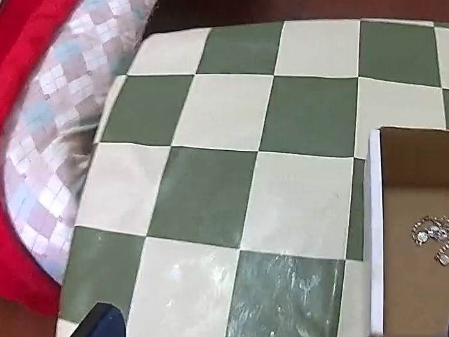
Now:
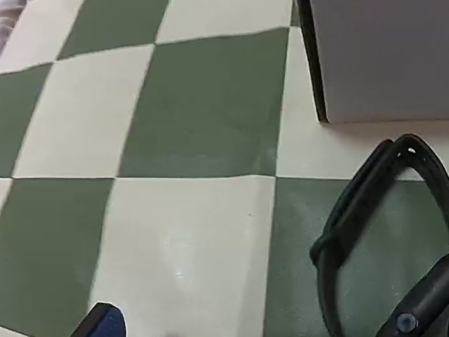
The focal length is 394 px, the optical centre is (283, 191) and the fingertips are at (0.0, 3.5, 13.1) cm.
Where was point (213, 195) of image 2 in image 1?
out of view
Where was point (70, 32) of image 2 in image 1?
[155, 206]
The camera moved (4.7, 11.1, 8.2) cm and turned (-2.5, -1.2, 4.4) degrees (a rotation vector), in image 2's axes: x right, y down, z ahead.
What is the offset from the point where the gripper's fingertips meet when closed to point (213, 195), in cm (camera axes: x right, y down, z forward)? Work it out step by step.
Same point in image 1: out of view, so can't triangulate
Depth by eye ≈ 15.5 cm
Right of the camera = (x − centre x) × depth / focal length = (213 − 283) × 15.5 / 394 = -2.8 cm
Down from the camera = (y − centre y) × depth / focal length = (195 − 191) × 15.5 / 394 = 0.2 cm
Offset = (right, down, depth) − fingertips = (-2.8, 0.2, 15.5) − (0.0, 3.5, 13.1) = (-2.8, -3.3, 2.4) cm
Between the fingers? no
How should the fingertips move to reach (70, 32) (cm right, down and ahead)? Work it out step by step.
Same point in image 1: (155, 206)
Lens distortion: too large to triangulate
Depth by eye ≈ 21.6 cm
Right of the camera ≈ -14.0 cm
Down from the camera ≈ -10.4 cm
Offset = (right, down, depth) − fingertips = (-14.0, -10.4, 21.6) − (0.0, 3.5, 13.1) = (-14.0, -13.9, 8.5) cm
Between the fingers? no
